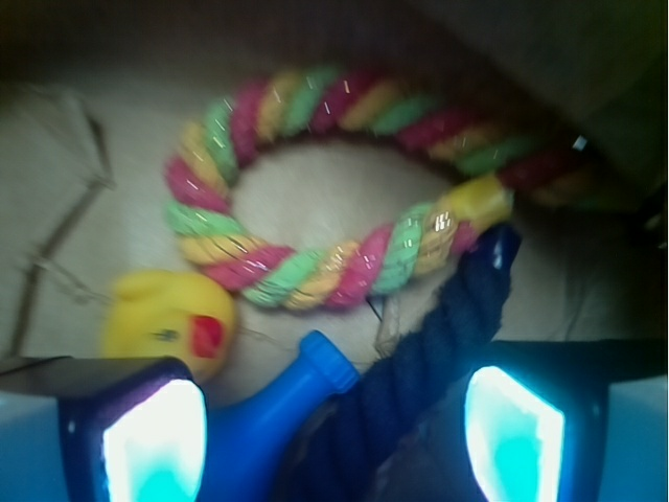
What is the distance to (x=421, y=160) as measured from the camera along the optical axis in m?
0.14

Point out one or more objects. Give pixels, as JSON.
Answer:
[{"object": "yellow duck", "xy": [168, 319]}, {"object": "dark navy rope", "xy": [439, 357]}, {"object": "blue bottle", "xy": [277, 413]}, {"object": "multicoloured rope ring", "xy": [345, 188]}]
